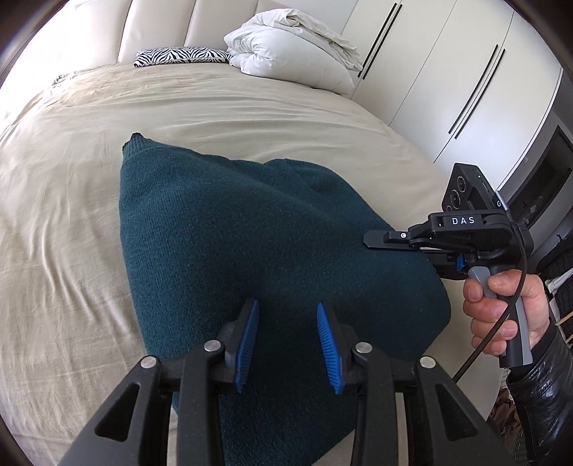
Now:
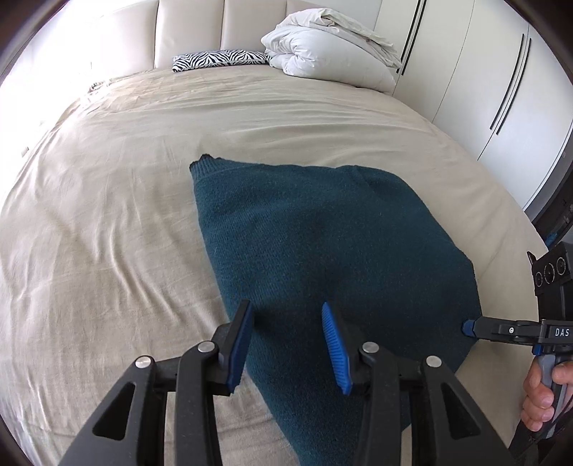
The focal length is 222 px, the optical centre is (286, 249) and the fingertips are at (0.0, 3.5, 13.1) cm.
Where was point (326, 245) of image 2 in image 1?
[241, 233]
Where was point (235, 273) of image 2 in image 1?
[141, 262]
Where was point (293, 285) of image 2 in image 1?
[197, 280]
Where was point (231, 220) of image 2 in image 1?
[144, 202]
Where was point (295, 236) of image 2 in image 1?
[206, 221]
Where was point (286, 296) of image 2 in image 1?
[189, 291]
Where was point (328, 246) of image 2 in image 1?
[244, 235]
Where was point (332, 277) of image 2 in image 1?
[241, 274]
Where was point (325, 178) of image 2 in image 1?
[251, 171]
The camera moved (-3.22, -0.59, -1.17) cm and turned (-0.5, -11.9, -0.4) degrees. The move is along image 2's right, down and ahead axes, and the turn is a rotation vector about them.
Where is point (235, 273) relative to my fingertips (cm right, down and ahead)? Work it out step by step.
Match in image 1: (141, 262)
Lens distortion: too large to triangulate
Depth by eye ≈ 14.5 cm
Right of the camera = (x - centre x) * depth / focal length = (235 - 286) * 14.5 / 222 = -3.3 cm
Down from the camera = (y - centre y) * depth / focal length = (273 - 249) * 14.5 / 222 = 1.6 cm
Offset = (right, down, depth) - fingertips = (-3.3, 1.6, 14.5) - (0.0, 3.5, 13.1) = (-3.3, -1.9, 1.4) cm
If I closed now, would that point be between the fingertips? no
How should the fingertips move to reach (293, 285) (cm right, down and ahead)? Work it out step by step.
Match in image 1: (197, 280)
Lens distortion: too large to triangulate
Depth by eye ≈ 13.6 cm
Right of the camera = (x - centre x) * depth / focal length = (293 - 286) * 13.6 / 222 = 0.4 cm
Down from the camera = (y - centre y) * depth / focal length = (285 - 249) * 13.6 / 222 = 2.2 cm
Offset = (right, down, depth) - fingertips = (0.4, 2.2, 13.6) - (0.0, 3.5, 13.1) = (0.4, -1.3, 0.5) cm
If I closed now, would that point be between the fingertips? maybe
